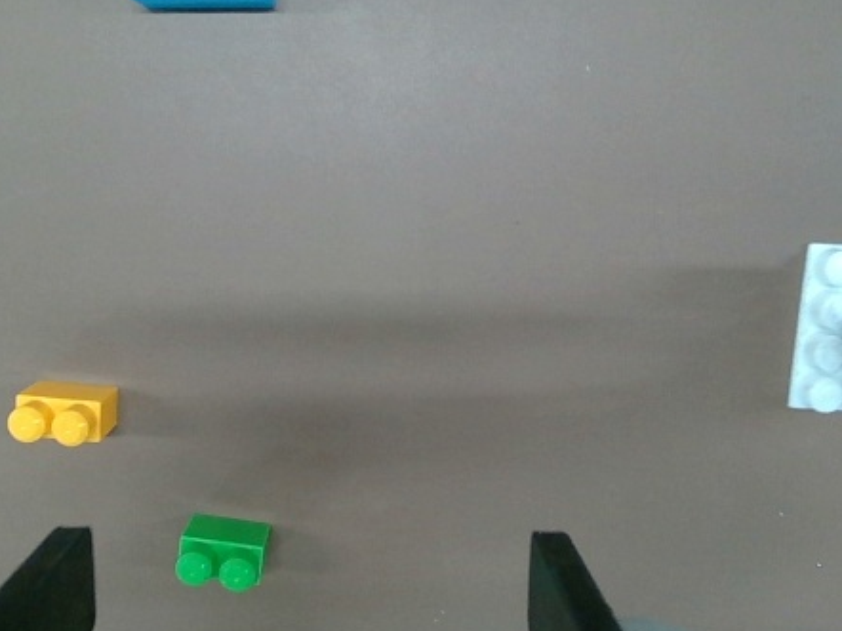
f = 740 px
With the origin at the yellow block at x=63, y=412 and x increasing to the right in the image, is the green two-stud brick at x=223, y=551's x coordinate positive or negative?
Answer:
Positive
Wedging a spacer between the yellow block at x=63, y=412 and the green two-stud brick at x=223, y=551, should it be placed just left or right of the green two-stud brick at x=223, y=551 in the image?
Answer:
Left
